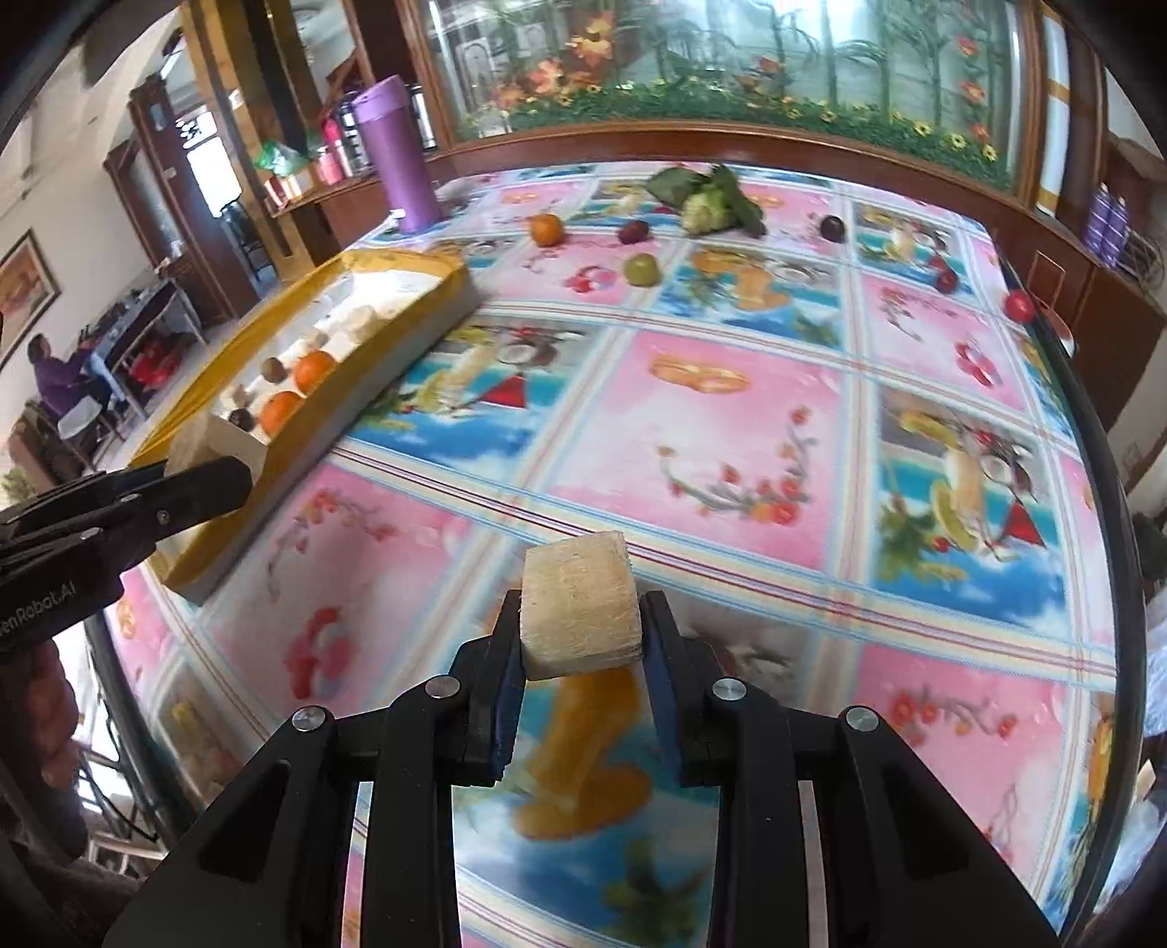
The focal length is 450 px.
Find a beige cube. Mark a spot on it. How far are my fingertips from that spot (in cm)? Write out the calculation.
Where the fingertips would meet: at (583, 610), depth ≈ 12.9 cm
Beige cube: at (581, 610), depth ≈ 10.4 cm
Forward = object depth - fingertip depth = 10.4 - 12.9 = -2.5 cm
Right of the fingertips ≈ -0.1 cm
Down from the fingertips ≈ -0.7 cm
Straight-line distance = √(forward² + right² + down²) = √((-2.5)² + (-0.1)² + (-0.7)²) = 2.6 cm
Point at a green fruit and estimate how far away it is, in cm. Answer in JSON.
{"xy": [642, 271], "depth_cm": 28.1}
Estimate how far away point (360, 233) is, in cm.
139.1
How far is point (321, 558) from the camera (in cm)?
19.5
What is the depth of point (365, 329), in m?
0.309
